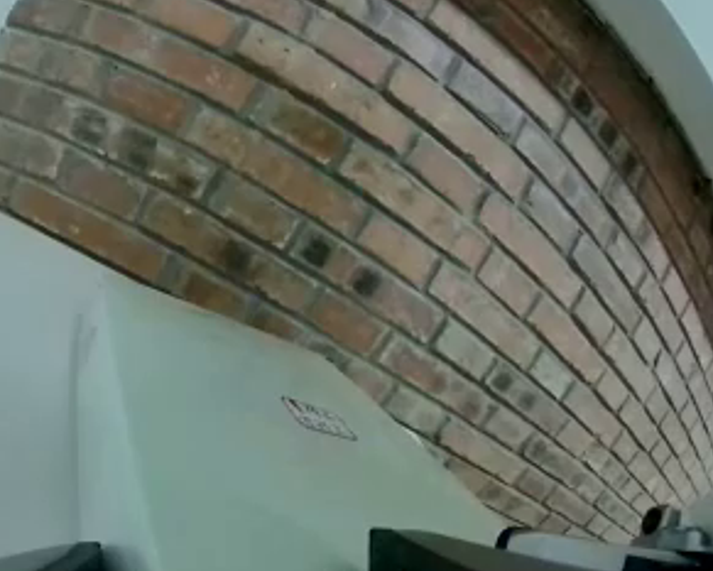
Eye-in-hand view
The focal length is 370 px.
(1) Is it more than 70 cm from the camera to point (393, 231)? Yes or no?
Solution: No
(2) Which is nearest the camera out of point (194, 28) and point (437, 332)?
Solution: Point (194, 28)
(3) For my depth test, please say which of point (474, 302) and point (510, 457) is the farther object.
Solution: Point (510, 457)
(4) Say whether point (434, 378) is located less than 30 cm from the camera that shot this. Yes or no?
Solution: No
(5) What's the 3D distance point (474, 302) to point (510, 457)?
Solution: Approx. 31.4 cm
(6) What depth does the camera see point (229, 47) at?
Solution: Approx. 39.8 cm
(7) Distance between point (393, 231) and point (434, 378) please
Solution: Approx. 22.5 cm
